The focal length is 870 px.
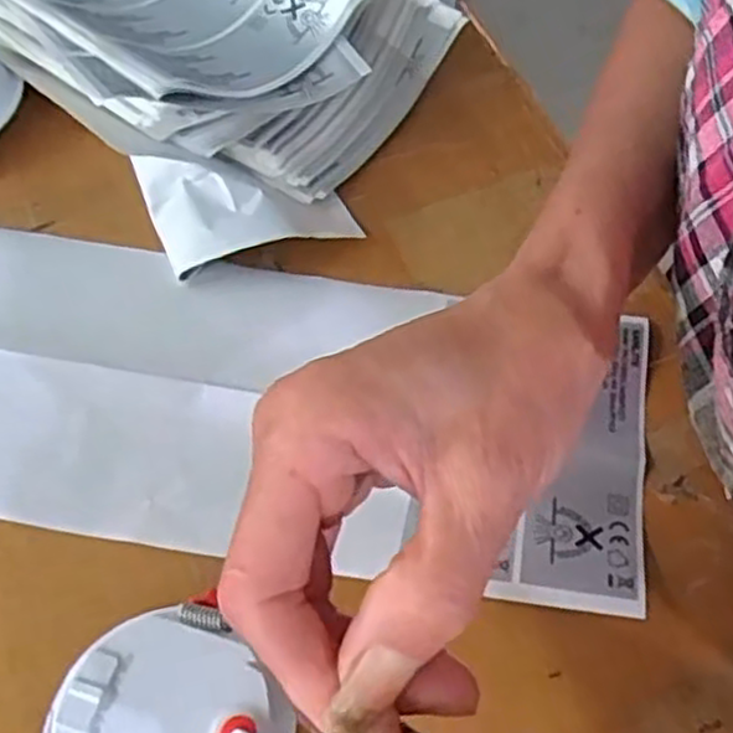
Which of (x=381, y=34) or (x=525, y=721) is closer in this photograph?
(x=525, y=721)

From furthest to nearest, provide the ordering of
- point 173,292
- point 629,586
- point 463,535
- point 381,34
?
point 381,34 → point 173,292 → point 629,586 → point 463,535

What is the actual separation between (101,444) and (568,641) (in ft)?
0.599

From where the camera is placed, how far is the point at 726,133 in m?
0.212

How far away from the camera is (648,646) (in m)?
0.291

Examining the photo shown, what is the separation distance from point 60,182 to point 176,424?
145mm

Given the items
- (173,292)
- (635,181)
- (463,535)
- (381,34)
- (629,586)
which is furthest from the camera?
(381,34)

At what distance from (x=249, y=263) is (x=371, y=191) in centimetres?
6.9

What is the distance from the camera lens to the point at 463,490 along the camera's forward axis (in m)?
0.186

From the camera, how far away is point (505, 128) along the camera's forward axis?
16.80 inches

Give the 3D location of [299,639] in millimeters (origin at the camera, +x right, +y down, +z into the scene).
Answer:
(-13, 56, 186)

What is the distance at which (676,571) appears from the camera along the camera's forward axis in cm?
30.3

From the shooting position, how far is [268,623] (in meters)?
0.185

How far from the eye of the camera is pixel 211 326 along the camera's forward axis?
36.2 cm

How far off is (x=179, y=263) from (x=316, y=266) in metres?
0.058

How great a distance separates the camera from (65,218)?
1.304 ft

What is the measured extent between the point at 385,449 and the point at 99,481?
0.557ft

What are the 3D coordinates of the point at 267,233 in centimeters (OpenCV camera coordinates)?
(-4.1, -5.6, 37.0)

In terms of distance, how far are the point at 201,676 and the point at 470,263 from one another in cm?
20.4

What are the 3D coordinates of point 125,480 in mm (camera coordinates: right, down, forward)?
(-87, 41, 328)

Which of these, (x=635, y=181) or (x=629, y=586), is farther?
(x=629, y=586)

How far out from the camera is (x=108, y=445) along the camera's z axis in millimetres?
335

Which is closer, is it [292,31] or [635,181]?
[635,181]
